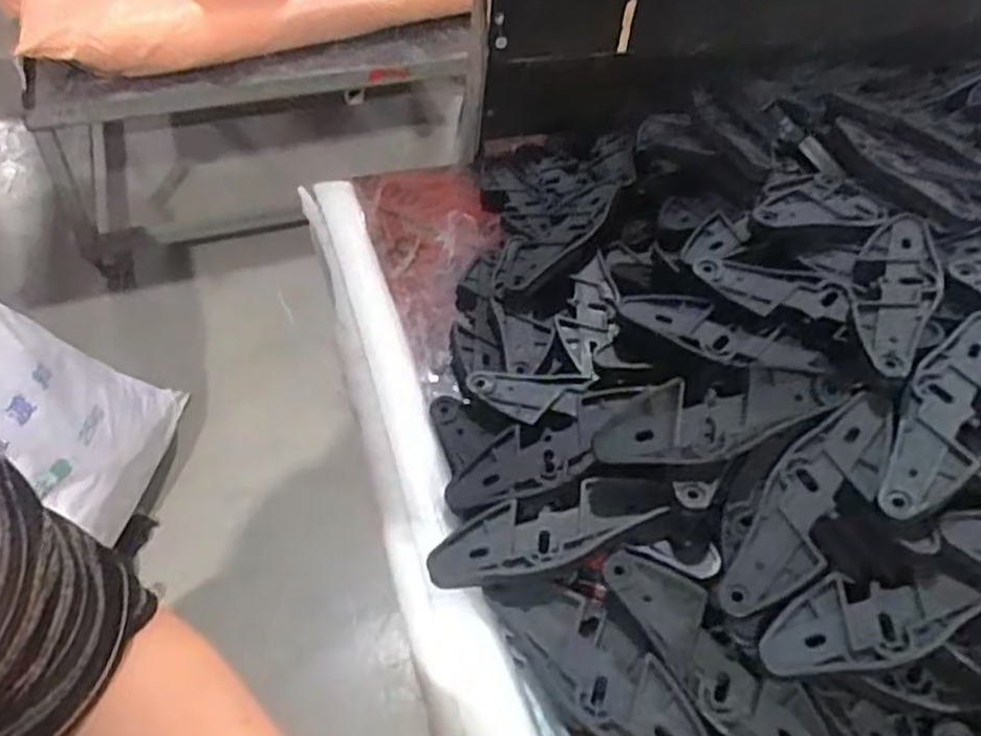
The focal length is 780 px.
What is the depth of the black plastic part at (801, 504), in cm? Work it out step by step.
Endpoints: (857, 395), (753, 614)
Actual size ≈ 11.3 cm
Size in pixels = √((857 - 753)² + (614 - 395)²) = 242 px
Depth = focal length × actual size / size in pixels = 780 × 11.3 / 242 = 36.4 cm
